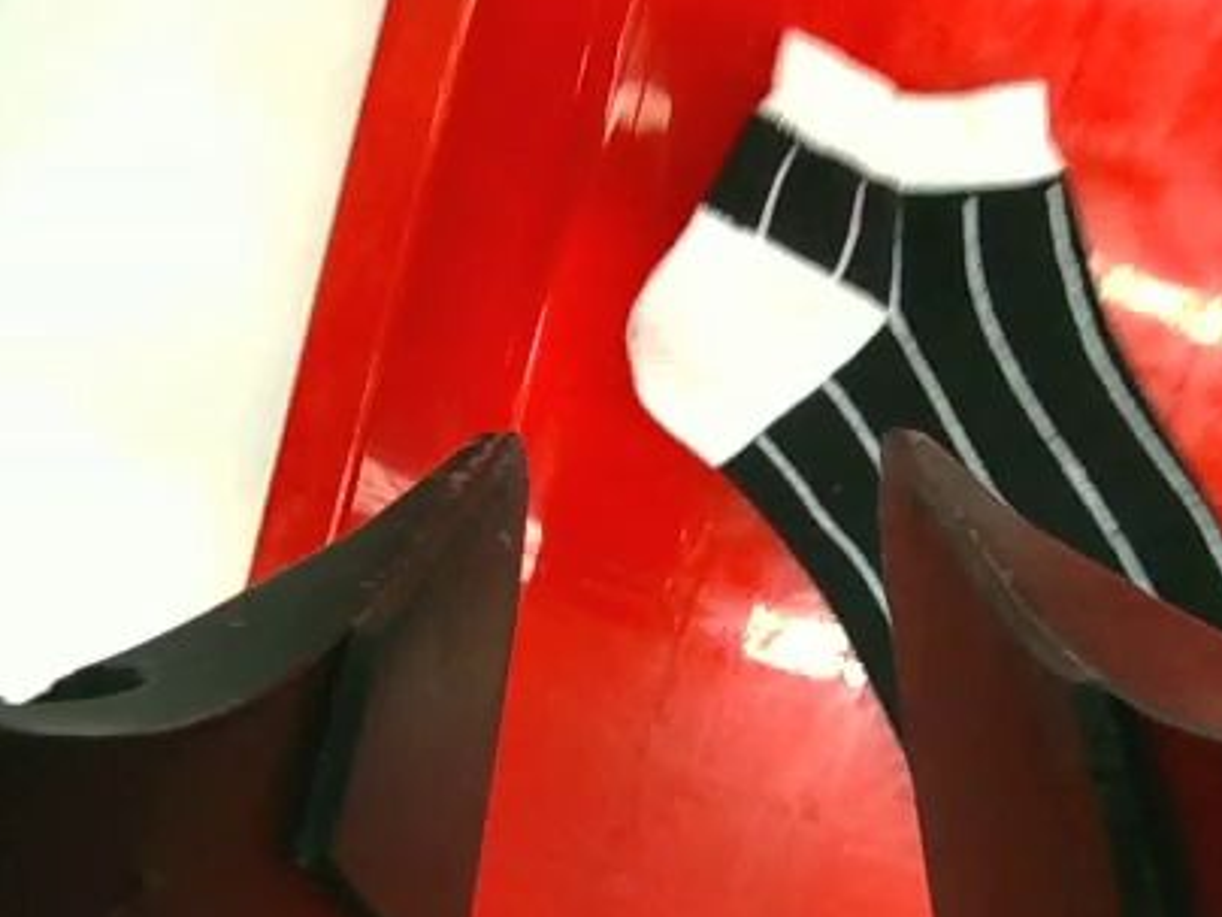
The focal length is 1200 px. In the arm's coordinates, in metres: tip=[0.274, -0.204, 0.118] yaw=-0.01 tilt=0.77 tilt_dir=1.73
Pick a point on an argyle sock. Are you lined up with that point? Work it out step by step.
Argyle sock: at (878, 273)
Going straight down, the gripper lands at: (754, 358)
Offset right in the picture: about 0.024 m
Offset up in the picture: about 0.016 m
Picture right, in the arm's axes = (cos(yaw), sin(yaw)) = (cos(-0.01), sin(-0.01)) = (1.000, -0.010)
Picture up, in the arm's axes = (-sin(yaw), cos(yaw)) = (0.010, 1.000)
Move = offset right * picture right + offset up * picture up = 0.024 * (1.000, -0.010) + 0.016 * (0.010, 1.000) = (0.024, 0.016) m
Target = tip + move = (0.274, -0.204) + (0.024, 0.016) = (0.298, -0.188) m
Length of the move = sqrt(0.024^2 + 0.016^2) = 0.029 m
Lined up (within 0.02 m)? 0.029 >= 0.02, so no
